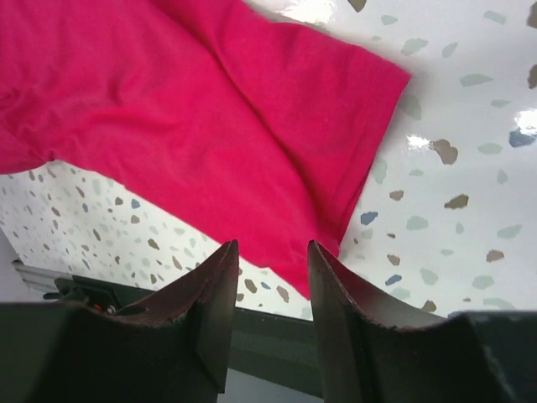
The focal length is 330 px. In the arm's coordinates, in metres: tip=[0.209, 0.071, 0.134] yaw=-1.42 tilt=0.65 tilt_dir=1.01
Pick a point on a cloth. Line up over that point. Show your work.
Cloth: at (243, 121)
Going straight down, the gripper lands at: (351, 171)
Error right in the picture: about -0.089 m
Error up in the picture: about 0.027 m
Picture right, in the arm's axes = (cos(yaw), sin(yaw)) = (cos(-1.42), sin(-1.42)) = (0.150, -0.989)
Picture up, in the arm's axes = (-sin(yaw), cos(yaw)) = (0.989, 0.150)
Move = error right * picture right + error up * picture up = -0.089 * (0.150, -0.989) + 0.027 * (0.989, 0.150) = (0.013, 0.092) m
New position = tip + move = (0.209, 0.071) + (0.013, 0.092) = (0.222, 0.163) m
Distance to move = sqrt(0.013^2 + 0.092^2) = 0.093 m
Lined up before the move (within 0.02 m)? 0.093 >= 0.02, so no
